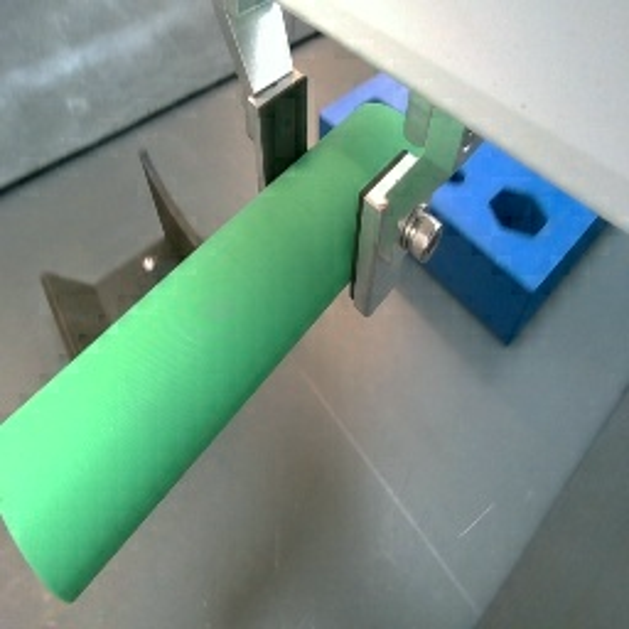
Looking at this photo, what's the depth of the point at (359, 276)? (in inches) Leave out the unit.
4.9
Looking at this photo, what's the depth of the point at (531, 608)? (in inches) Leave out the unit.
7.7
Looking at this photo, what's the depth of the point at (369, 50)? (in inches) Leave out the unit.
2.9
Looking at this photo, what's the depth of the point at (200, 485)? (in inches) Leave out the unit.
10.0
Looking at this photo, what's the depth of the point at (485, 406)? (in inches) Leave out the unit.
10.7
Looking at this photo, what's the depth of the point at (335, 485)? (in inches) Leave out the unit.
9.8
